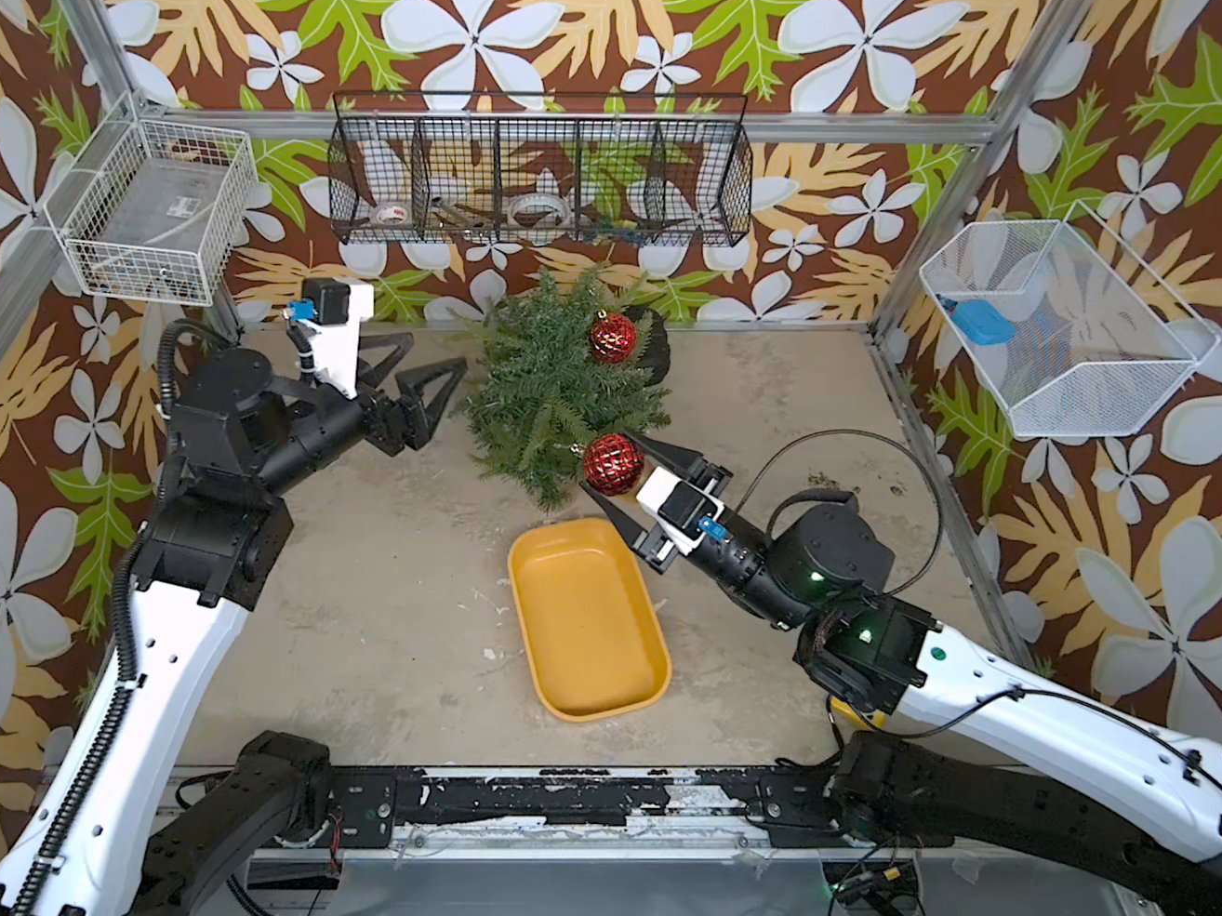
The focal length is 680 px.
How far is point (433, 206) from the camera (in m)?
1.003
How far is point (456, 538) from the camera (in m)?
0.971
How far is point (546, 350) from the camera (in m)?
0.746
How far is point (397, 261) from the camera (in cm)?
116.0
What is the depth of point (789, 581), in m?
0.499
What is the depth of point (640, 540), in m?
0.554
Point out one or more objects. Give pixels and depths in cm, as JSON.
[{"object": "red faceted ball ornament", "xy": [613, 338], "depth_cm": 72.5}, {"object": "black tree pot", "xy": [657, 344], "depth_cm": 113.6}, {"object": "small green christmas tree", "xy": [564, 349], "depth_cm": 75.2}, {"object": "white tape roll", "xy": [533, 206], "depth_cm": 100.5}, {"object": "yellow plastic tray", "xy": [568, 580], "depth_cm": 91.6}]
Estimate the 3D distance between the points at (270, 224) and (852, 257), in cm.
96.9
